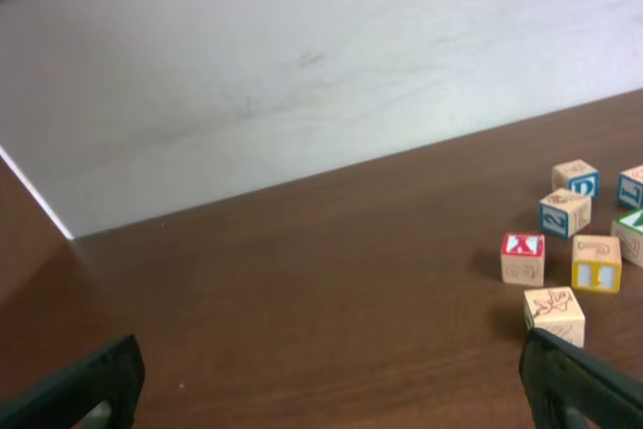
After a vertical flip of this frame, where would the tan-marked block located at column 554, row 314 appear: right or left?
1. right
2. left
1.
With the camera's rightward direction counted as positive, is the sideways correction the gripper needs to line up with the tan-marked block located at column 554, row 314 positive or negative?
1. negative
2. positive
2.
